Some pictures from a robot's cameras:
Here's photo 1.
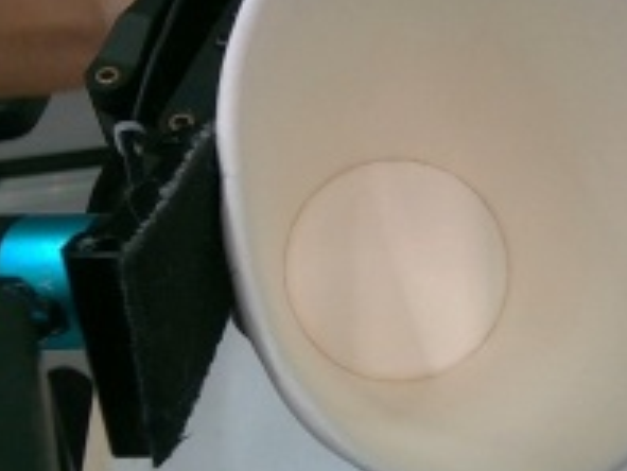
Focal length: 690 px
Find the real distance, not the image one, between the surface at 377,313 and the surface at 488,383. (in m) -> Around 0.029 m.
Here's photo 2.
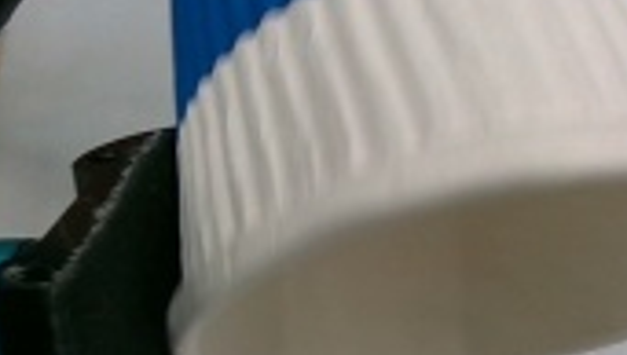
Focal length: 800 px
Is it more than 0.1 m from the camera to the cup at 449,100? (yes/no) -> No.
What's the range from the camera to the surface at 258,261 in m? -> Around 0.081 m.
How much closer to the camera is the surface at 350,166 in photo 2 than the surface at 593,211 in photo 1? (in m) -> 0.053 m.
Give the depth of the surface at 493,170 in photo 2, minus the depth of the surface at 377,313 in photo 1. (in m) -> -0.077 m.
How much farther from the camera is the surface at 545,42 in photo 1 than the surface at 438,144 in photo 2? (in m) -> 0.051 m.
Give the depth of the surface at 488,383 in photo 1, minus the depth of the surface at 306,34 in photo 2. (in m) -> 0.046 m.
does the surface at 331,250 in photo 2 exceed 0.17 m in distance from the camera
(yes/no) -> No.
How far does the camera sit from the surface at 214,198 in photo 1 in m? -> Around 0.097 m.
